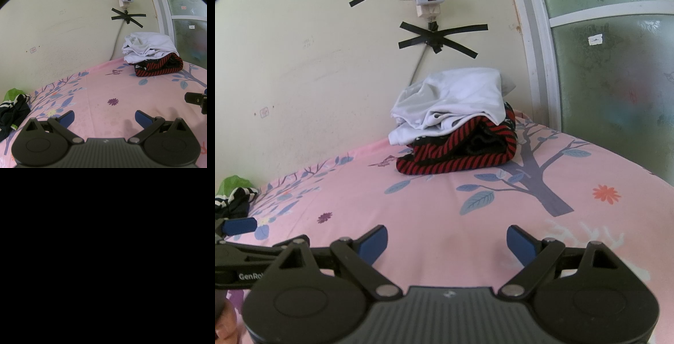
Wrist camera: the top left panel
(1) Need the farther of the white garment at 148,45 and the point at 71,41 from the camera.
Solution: I think the point at 71,41.
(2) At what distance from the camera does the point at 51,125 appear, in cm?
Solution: I'd estimate 7.5 cm.
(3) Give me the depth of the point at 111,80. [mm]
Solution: Close to 335 mm.
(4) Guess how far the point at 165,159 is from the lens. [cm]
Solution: I'd estimate 3.6 cm.
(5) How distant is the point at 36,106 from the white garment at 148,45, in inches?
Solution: It's about 19.0 in.
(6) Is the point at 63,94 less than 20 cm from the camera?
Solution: No
